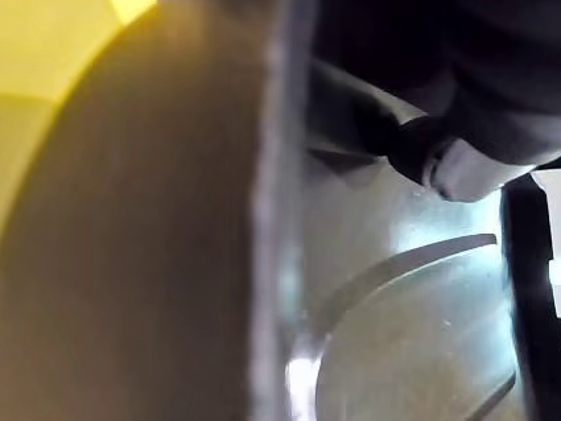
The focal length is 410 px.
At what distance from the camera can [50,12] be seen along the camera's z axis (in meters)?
0.118

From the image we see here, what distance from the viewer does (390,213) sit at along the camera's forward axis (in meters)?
0.107

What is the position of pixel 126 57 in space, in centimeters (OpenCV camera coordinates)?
(-2.4, -2.4, 6.6)

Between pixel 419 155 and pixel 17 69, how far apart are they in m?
0.108

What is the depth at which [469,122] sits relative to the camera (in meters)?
0.063

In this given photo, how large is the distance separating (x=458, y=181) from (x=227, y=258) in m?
0.052

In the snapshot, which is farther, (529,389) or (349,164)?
(529,389)

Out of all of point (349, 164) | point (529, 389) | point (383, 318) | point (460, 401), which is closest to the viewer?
point (349, 164)

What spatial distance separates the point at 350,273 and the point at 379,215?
0.017 m

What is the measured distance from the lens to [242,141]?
0.165ft

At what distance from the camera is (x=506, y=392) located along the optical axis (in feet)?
0.532

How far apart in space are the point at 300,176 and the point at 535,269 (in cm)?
15.5

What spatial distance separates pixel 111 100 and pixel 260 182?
0.031 meters

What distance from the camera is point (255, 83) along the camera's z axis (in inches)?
2.06

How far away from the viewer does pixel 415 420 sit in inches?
4.89

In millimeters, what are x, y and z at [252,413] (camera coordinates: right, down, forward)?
(-3, 20, 41)

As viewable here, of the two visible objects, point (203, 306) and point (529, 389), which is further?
point (529, 389)

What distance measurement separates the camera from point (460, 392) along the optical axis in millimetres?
144

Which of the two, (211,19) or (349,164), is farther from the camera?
(349,164)

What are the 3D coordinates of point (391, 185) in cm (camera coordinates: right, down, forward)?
(2.8, -0.6, 10.3)

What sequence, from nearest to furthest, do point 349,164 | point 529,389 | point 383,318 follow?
point 349,164
point 383,318
point 529,389

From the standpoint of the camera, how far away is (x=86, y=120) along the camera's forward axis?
6.7 centimetres
